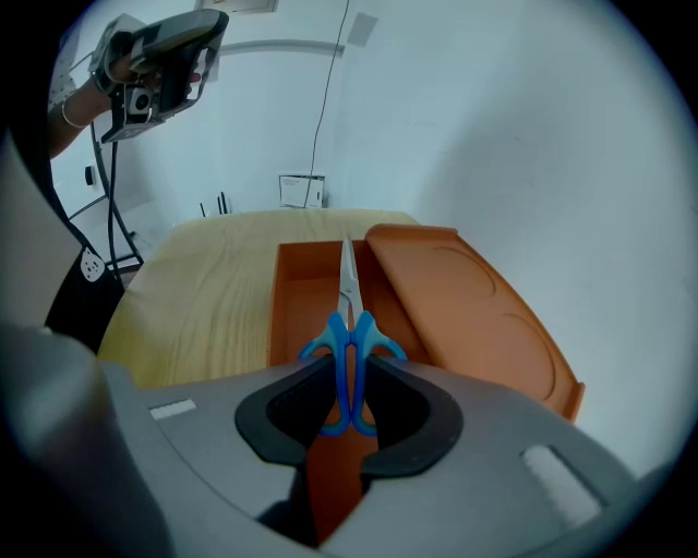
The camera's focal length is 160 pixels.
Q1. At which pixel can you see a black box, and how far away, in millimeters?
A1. not in the image

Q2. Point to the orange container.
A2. (302, 286)

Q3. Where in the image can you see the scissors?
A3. (347, 286)

